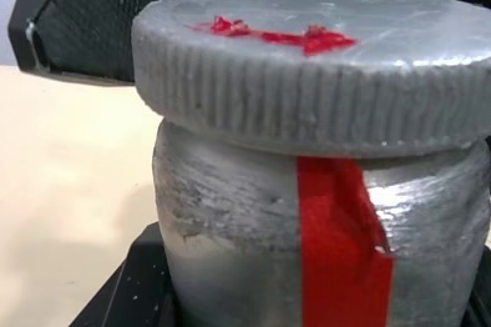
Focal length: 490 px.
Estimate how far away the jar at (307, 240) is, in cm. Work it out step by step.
True size ≈ 4.1 cm
Edges: (163, 240), (484, 240)
Size in the image = 484 - 163 = 321 px
Depth = focal length * true size / size in the image = 490 * 4.1 / 321 = 6.3 cm
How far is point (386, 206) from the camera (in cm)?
5.5
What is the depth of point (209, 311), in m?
0.063
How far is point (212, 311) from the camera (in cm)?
6.2
